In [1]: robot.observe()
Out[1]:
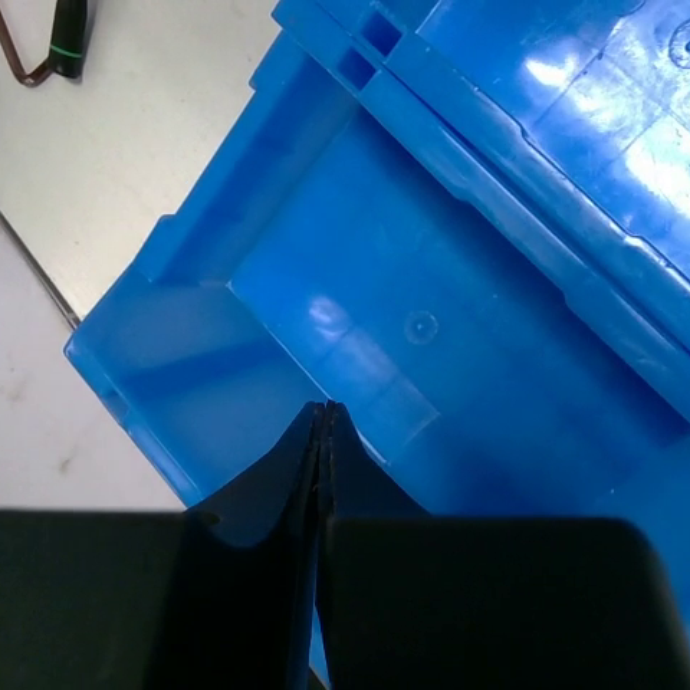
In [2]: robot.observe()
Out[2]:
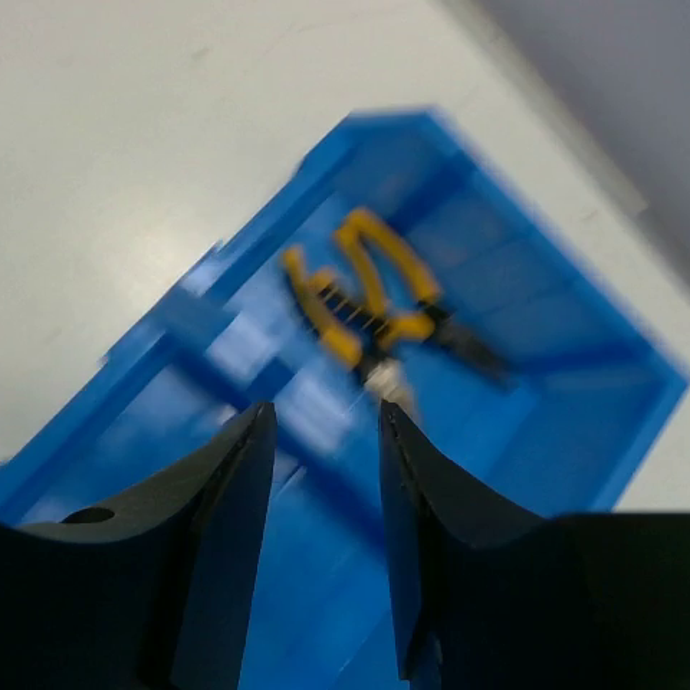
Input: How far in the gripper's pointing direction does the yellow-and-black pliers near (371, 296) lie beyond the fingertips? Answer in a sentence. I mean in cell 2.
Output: The gripper's remaining advance to be level with the yellow-and-black pliers near (371, 296) is 172 mm.
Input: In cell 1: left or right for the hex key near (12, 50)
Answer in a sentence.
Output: Horizontally, the hex key near (12, 50) is offset from the gripper to the left.
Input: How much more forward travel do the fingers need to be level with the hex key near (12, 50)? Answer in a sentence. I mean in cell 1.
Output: Along the tool axis, the hex key near (12, 50) sits beyond the tool tip by 288 mm.
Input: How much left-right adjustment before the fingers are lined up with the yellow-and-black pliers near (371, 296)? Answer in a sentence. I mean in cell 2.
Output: Taken left-right from the claw, the yellow-and-black pliers near (371, 296) is located 19 mm right.
